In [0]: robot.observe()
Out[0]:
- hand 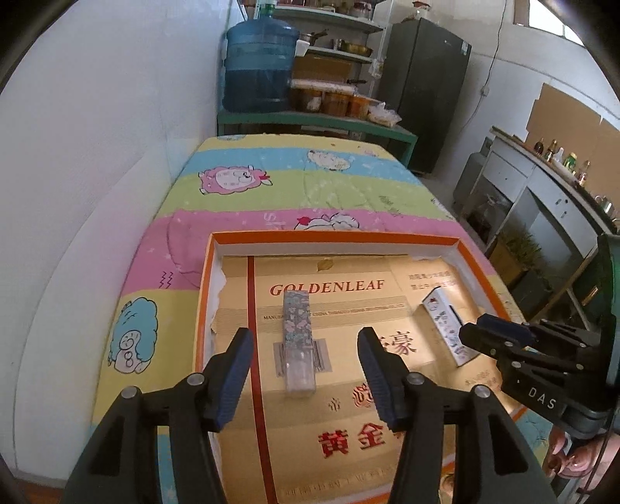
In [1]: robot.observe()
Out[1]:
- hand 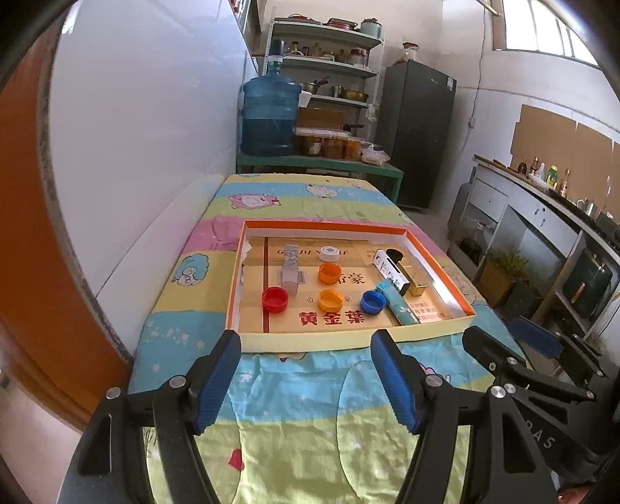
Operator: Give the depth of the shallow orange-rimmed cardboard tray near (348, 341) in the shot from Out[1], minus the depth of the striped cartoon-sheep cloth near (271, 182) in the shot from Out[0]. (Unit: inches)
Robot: -5.1 inches
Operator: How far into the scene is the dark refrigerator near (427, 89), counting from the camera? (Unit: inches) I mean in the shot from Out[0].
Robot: 51.4 inches
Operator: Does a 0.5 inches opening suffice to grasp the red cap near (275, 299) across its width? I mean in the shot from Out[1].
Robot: nope
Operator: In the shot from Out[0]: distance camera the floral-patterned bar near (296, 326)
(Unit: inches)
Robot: 6.5 inches
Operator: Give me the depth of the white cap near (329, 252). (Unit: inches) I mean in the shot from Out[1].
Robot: 14.0 inches
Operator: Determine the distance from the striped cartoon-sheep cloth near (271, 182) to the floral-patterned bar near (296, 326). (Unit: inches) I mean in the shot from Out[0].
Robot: 10.3 inches
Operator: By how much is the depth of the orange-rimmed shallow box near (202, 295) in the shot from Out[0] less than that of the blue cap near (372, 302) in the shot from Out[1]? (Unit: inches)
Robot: 5.1 inches
